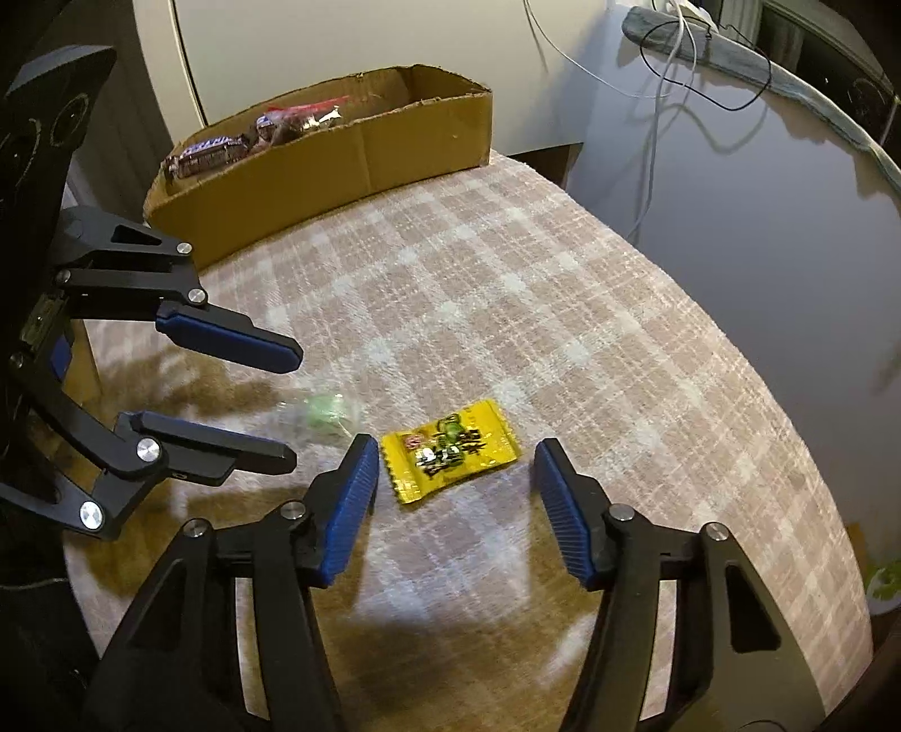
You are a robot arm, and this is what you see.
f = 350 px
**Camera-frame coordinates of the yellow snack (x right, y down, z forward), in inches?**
(-0.3, 1.5, 4.8)

